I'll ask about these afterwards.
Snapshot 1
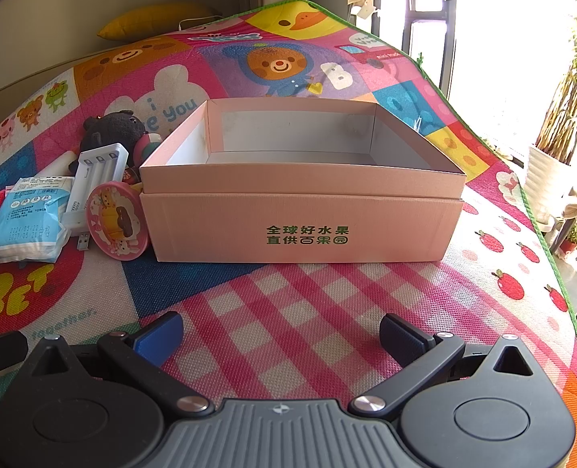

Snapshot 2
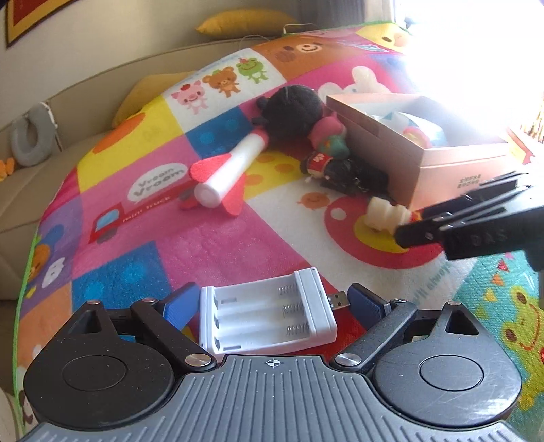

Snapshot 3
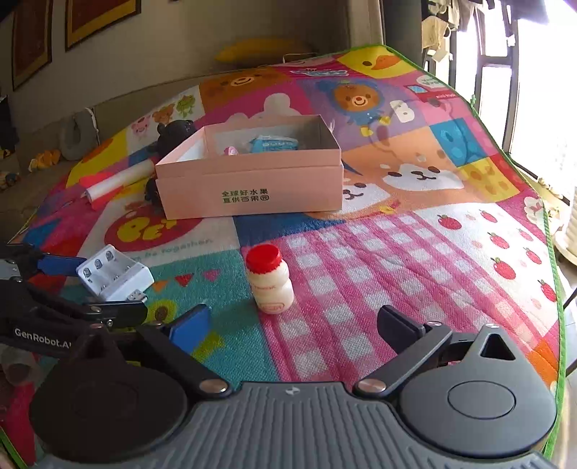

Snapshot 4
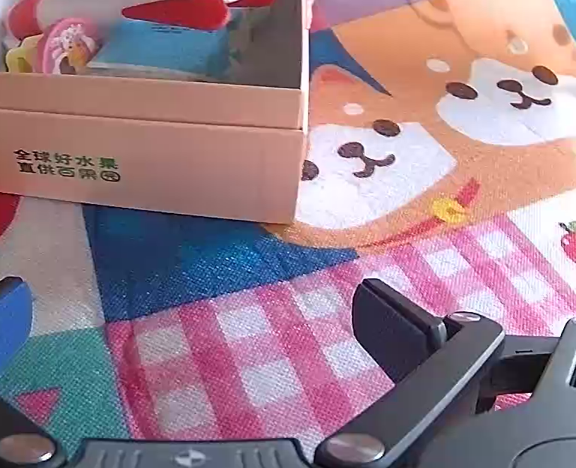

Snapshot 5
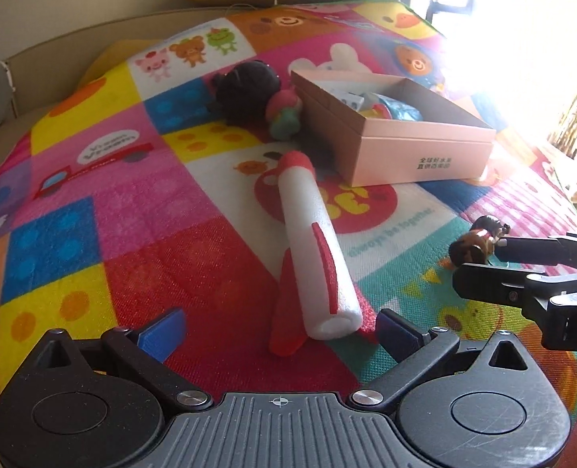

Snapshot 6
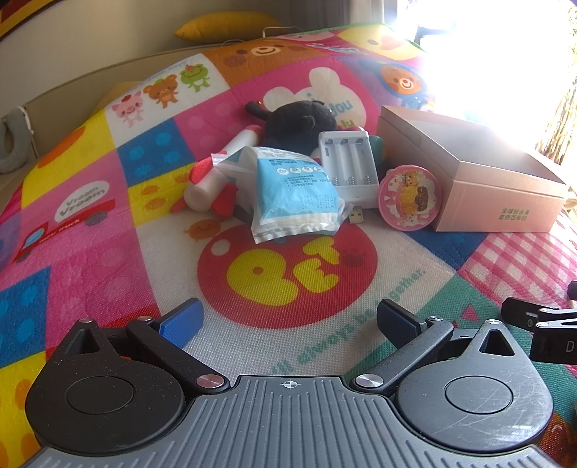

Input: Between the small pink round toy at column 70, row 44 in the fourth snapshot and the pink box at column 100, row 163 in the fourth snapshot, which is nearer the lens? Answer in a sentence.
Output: Looking at the pink box at column 100, row 163 in the fourth snapshot and the small pink round toy at column 70, row 44 in the fourth snapshot, the camera sits closer to the pink box.
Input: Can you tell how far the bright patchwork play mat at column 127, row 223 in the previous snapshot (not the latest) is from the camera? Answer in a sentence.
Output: From the lens, the bright patchwork play mat at column 127, row 223 in the previous snapshot (not the latest) is about 20.8 centimeters away.
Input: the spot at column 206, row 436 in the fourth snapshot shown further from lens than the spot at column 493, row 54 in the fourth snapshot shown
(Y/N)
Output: N.
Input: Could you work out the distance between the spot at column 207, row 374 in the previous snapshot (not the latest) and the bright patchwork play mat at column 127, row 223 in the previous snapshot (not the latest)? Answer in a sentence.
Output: Going straight from the spot at column 207, row 374 in the previous snapshot (not the latest) to the bright patchwork play mat at column 127, row 223 in the previous snapshot (not the latest) covers 14.1 centimeters.
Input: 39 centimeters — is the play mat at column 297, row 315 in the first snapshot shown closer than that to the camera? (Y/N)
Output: Y.
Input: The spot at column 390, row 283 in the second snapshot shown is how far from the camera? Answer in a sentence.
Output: Looking through the camera, the spot at column 390, row 283 in the second snapshot shown is about 16.4 centimeters away.
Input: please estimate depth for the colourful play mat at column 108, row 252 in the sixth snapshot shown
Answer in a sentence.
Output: The camera is separated from the colourful play mat at column 108, row 252 in the sixth snapshot shown by 19.0 centimeters.
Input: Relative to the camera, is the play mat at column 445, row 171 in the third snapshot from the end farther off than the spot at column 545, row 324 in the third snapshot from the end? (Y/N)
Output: Y.
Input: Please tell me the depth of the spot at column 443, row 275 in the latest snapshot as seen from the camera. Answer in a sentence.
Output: The spot at column 443, row 275 in the latest snapshot appears at a camera distance of 17.3 centimeters.
